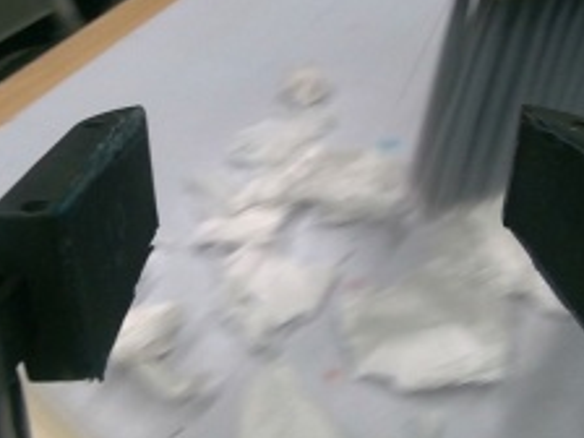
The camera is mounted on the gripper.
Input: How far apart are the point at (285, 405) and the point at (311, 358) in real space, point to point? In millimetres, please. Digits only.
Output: 22
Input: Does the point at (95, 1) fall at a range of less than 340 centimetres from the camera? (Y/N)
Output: Y
